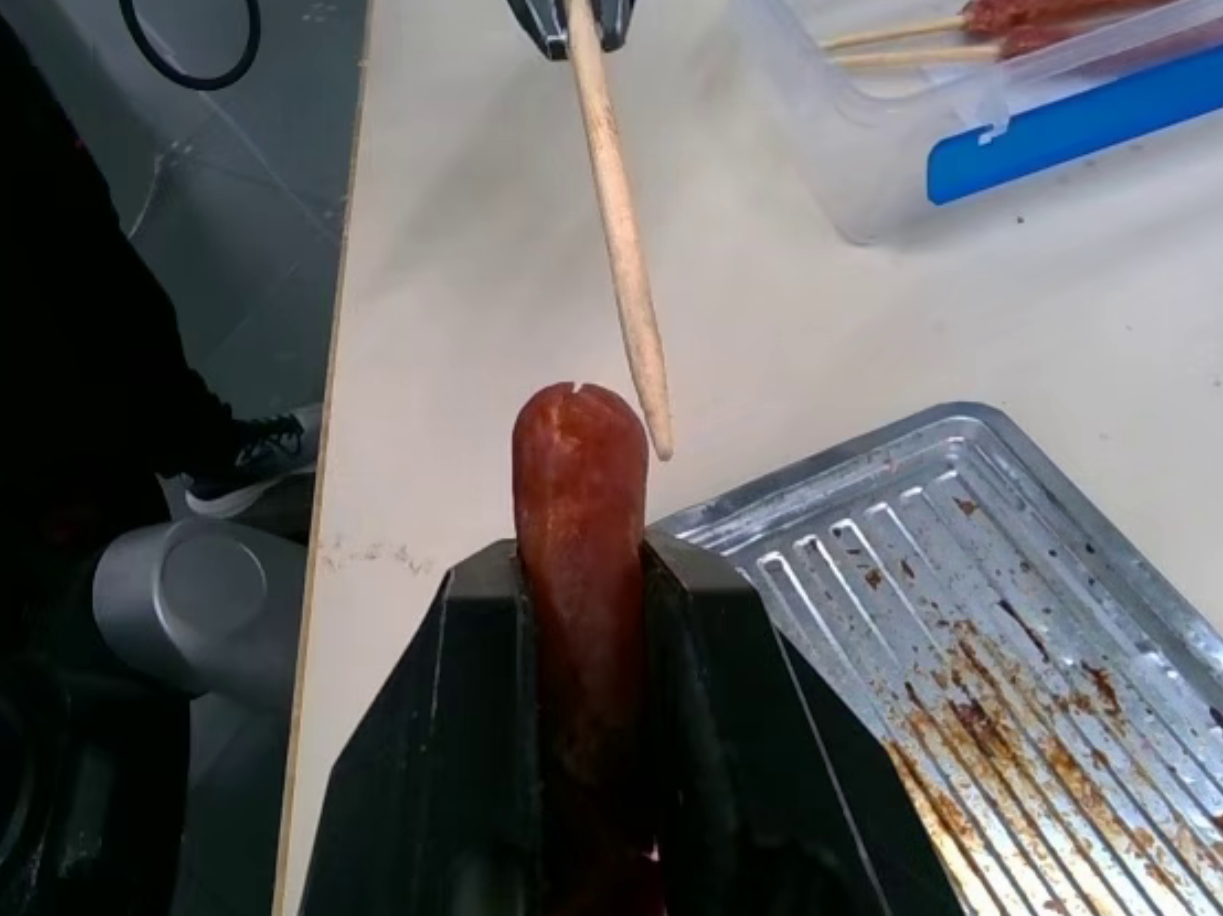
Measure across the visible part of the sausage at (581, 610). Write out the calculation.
True size ≈ 4.7 cm
Edges: (579, 387), (585, 883)
Size in pixels = sqrt((585 - 579)^2 + (883 - 387)^2) = 496 px
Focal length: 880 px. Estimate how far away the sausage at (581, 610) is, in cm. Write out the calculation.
Distance = focal length * true size / size in pixels = 880 * 4.7 / 496 = 8.3 cm
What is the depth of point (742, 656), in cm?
6.9
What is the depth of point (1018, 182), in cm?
31.4
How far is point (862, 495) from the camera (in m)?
0.26
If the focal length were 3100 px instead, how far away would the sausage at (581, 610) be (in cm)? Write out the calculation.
Distance = focal length * true size / size in pixels = 3100 * 4.7 / 496 = 29.4 cm
